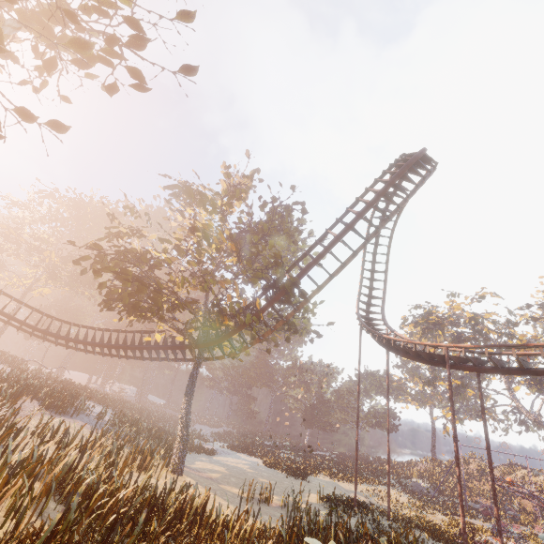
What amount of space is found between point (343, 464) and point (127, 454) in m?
33.1

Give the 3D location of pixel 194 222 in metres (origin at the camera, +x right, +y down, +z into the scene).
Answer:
(-5.11, -3.26, 19.52)

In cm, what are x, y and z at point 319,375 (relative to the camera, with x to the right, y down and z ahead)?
(1218, 2684, 7924)

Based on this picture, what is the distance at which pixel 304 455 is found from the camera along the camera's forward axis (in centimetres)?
4113

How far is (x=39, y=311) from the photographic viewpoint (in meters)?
25.9

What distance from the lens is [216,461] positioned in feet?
85.0

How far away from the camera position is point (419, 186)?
17.4m

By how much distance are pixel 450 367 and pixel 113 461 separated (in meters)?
15.7

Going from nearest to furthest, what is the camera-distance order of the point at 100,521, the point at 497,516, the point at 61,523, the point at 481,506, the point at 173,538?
the point at 61,523 < the point at 100,521 < the point at 173,538 < the point at 497,516 < the point at 481,506

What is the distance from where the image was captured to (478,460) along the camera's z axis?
156 ft

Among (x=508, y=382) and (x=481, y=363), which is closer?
(x=481, y=363)

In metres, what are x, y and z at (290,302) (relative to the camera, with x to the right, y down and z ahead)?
(0.99, 1.68, 16.85)

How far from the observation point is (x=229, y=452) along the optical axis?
3284cm

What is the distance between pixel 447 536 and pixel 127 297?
23921 mm

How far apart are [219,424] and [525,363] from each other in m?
65.2

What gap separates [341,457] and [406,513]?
99.2 ft

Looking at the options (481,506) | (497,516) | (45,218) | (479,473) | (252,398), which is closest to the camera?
(497,516)

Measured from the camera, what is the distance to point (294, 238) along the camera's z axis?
2342cm

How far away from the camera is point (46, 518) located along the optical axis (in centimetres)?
694

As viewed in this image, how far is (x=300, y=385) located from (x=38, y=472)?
217ft

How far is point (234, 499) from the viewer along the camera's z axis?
54.1 ft

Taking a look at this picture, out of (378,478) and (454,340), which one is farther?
(454,340)

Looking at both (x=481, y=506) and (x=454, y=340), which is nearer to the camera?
(x=481, y=506)
